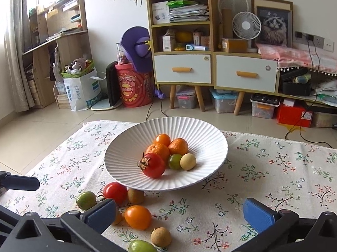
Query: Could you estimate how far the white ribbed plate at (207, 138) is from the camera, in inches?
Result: 14.2 inches
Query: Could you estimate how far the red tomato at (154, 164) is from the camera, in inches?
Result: 11.3 inches
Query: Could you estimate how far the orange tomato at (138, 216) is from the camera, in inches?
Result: 9.5 inches
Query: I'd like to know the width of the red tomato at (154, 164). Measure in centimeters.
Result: 3.7 centimeters
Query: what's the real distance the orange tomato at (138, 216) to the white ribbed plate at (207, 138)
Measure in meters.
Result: 0.194 meters
